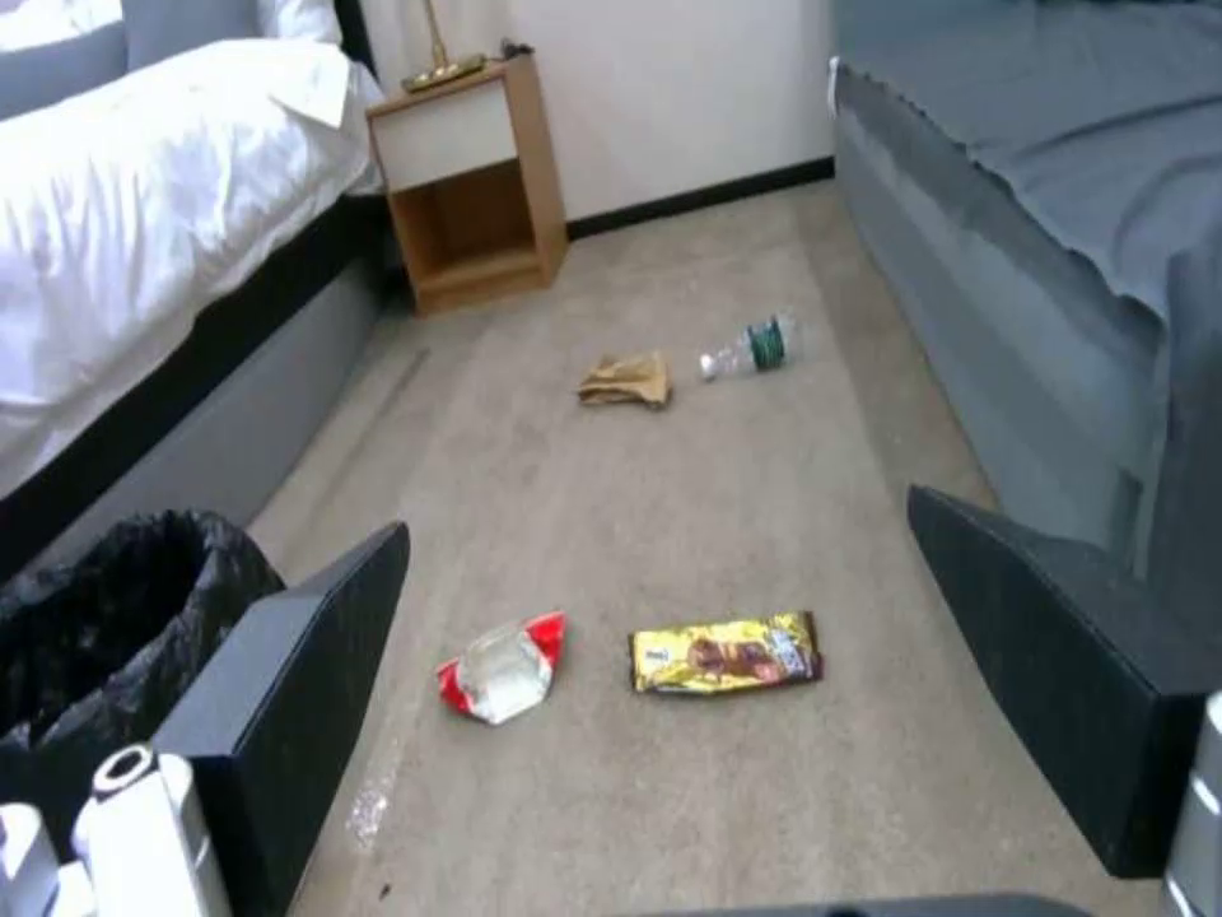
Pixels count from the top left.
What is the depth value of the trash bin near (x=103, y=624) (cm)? 61.7
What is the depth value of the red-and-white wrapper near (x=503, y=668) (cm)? 71.4
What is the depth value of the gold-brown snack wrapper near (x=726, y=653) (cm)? 68.3
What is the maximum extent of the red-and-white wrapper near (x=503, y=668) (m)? 0.144
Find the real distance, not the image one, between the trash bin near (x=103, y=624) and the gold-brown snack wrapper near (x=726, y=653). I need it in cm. 63.3
